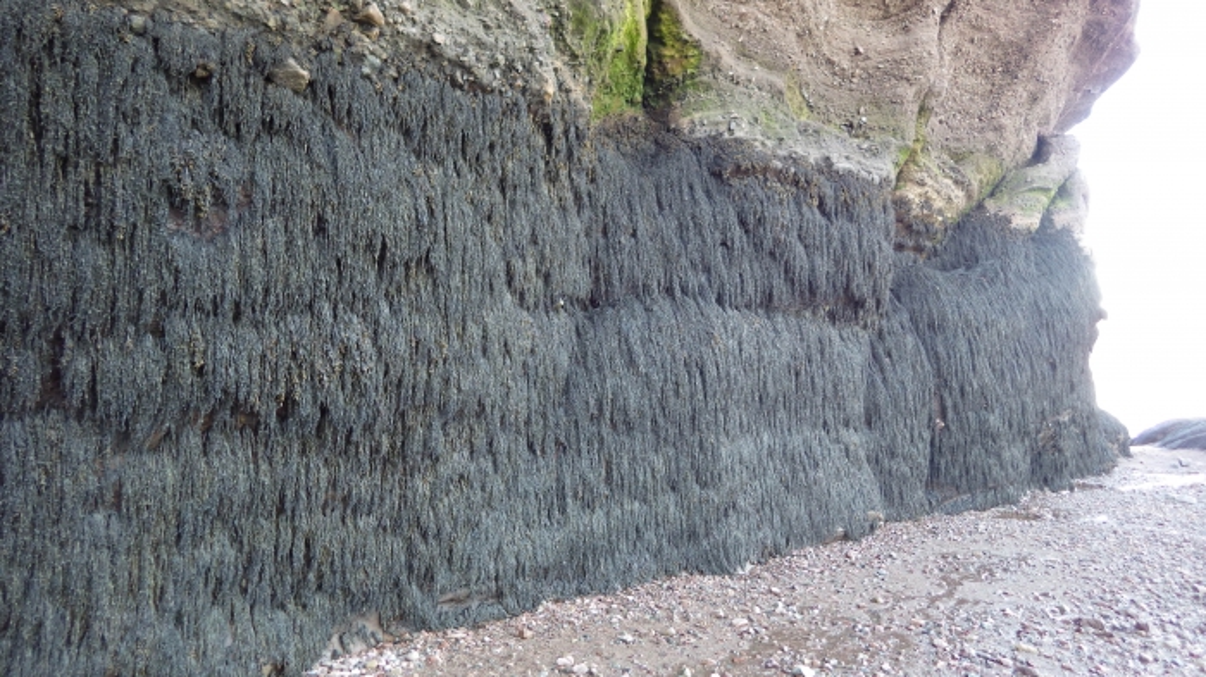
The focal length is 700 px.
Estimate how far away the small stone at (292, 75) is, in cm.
447.7
